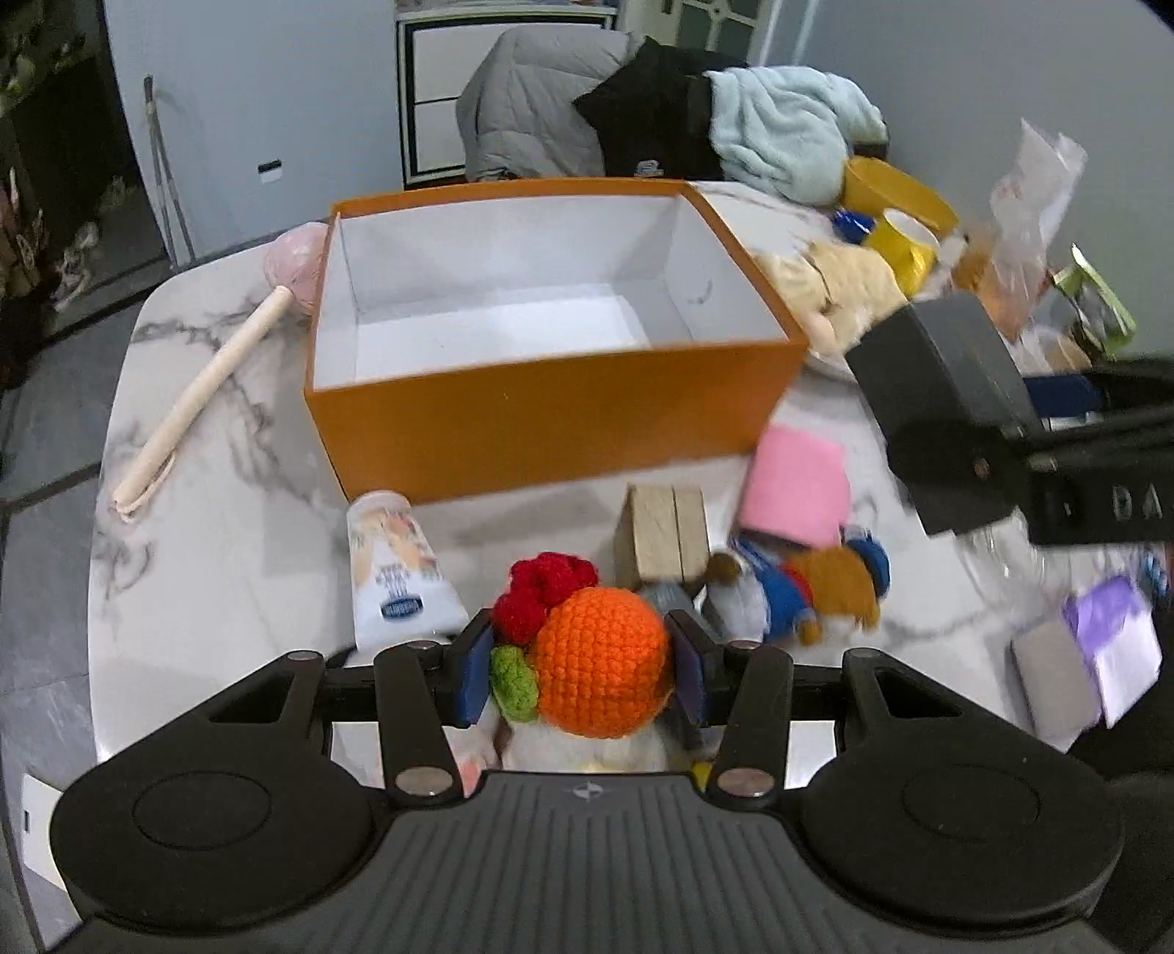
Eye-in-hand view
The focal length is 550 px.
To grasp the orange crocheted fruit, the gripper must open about 0.031 m.
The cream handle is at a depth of 0.316 m.
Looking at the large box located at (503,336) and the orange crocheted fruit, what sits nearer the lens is the orange crocheted fruit.
